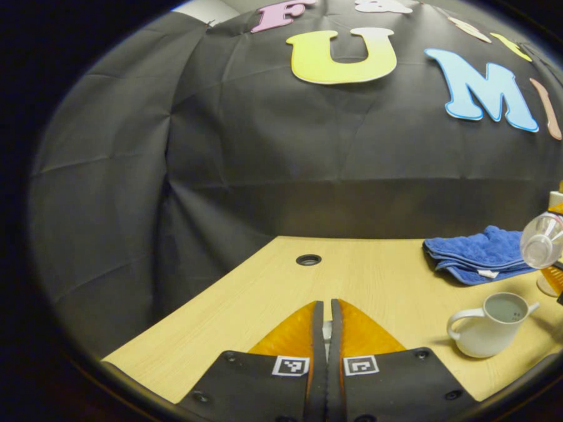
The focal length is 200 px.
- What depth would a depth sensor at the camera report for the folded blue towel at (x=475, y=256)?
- around 24.7 cm
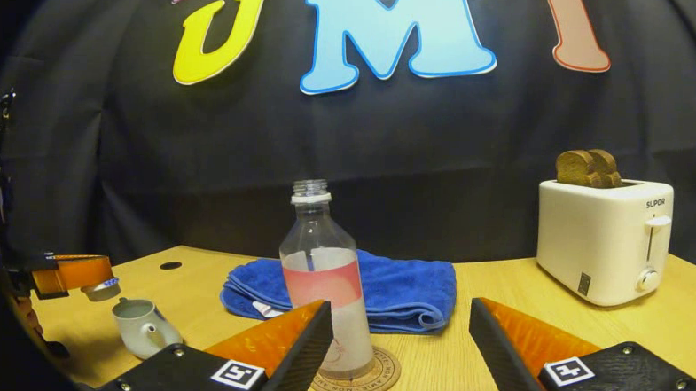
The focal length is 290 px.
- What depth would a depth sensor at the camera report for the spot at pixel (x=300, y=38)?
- around 50.3 cm
